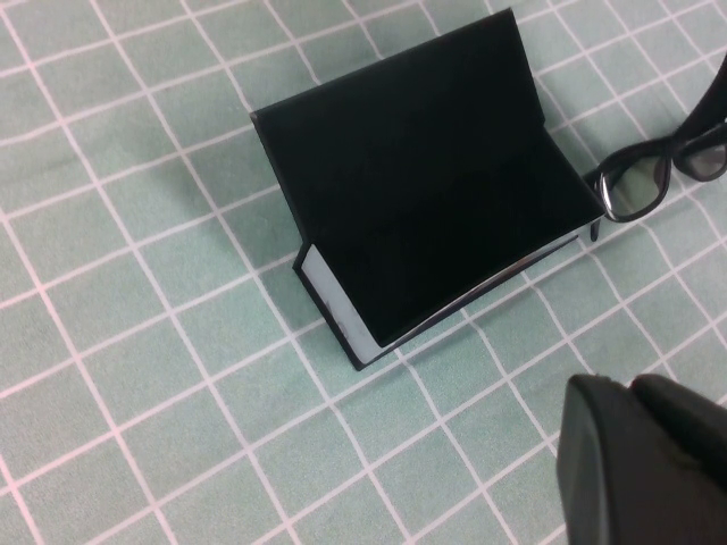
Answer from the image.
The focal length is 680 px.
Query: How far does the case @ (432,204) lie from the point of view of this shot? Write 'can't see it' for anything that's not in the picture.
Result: roughly 14.1 inches
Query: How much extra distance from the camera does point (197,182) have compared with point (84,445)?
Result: roughly 2.3 inches
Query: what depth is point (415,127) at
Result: roughly 13.7 inches
